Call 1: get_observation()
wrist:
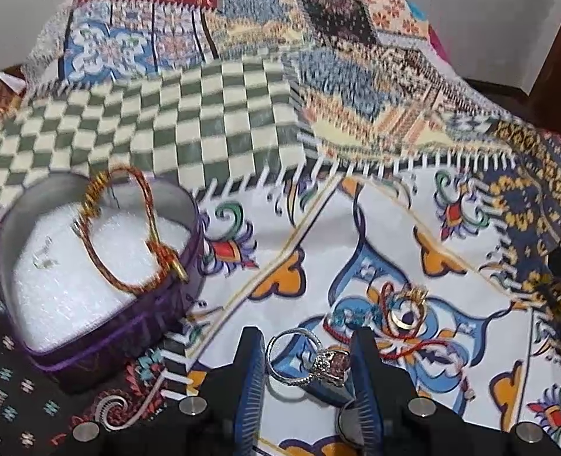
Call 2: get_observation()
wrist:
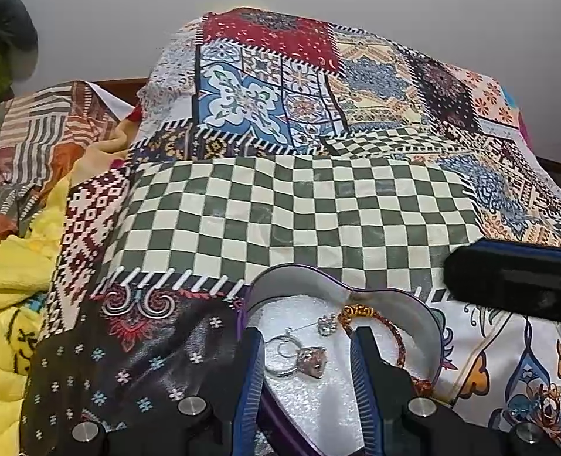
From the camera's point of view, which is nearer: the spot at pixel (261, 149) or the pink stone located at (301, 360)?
Pretty sure it's the pink stone located at (301, 360).
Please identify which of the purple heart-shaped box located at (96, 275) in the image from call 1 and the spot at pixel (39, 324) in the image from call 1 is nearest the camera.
The spot at pixel (39, 324) in the image from call 1, I think.
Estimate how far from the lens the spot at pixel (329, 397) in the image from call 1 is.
5.2 inches from the camera.
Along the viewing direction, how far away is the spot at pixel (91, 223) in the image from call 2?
That's 10.2 inches.
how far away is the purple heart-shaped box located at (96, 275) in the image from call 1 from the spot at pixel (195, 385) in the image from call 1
My estimate is 2.4 inches.
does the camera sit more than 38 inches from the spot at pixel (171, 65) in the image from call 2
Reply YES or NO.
NO
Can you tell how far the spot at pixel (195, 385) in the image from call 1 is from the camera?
I'd estimate 4.9 inches.
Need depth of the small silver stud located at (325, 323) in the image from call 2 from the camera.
I'd estimate 6.6 inches.
